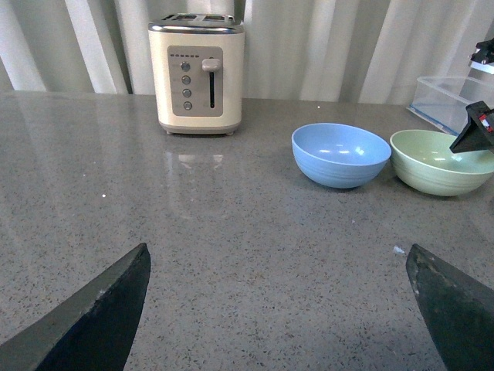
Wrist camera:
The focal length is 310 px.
> Does pointing the jaws straight at the cream toaster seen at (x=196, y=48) require an upward or a downward shift in the gripper camera image?
Up
> Tool tip moves 0.59 m along its heading. Still short of the blue bowl seen at (x=340, y=156) afterwards?
No
> How far sideways must you move the gripper to be aligned with the pale mint-green matte bowl seen at (x=438, y=174)? (in m) Round it.
Right by 0.23 m
